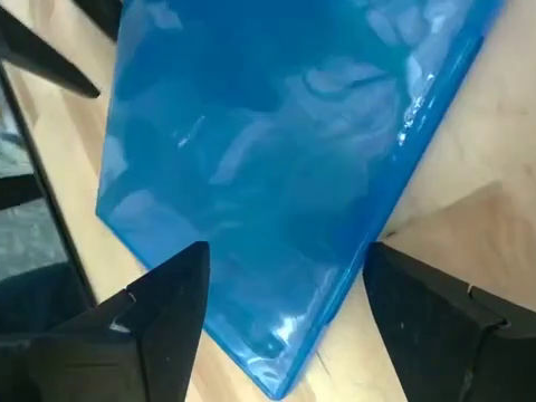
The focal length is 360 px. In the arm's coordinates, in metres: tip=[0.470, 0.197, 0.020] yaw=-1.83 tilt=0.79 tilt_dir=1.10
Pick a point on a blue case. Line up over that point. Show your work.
Blue case: pixel (281, 95)
Where the gripper would land: (324, 251)
Gap right in the picture ≈ -0.017 m
Gap up in the picture ≈ 0.050 m
Picture right, in the arm's axes = (cos(yaw), sin(yaw)) = (cos(-1.83), sin(-1.83)) = (-0.256, -0.967)
Picture up, in the arm's axes = (-sin(yaw), cos(yaw)) = (0.967, -0.256)
Move = gap right · picture right + gap up · picture up = -0.017 · (-0.256, -0.967) + 0.050 · (0.967, -0.256) = (0.053, 0.004) m
Target = tip + move = (0.470, 0.197) + (0.053, 0.004) = (0.523, 0.201) m
Length of the move = √(0.053² + 0.004²) = 0.053 m
Lined up before the move (within 0.02 m)? 0.053 ≥ 0.02, so no
